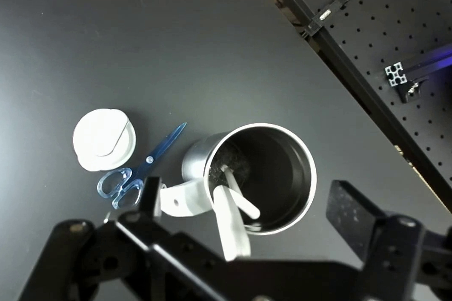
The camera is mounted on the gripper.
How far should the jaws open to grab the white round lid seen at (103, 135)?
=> That'd be about 8.8 cm.
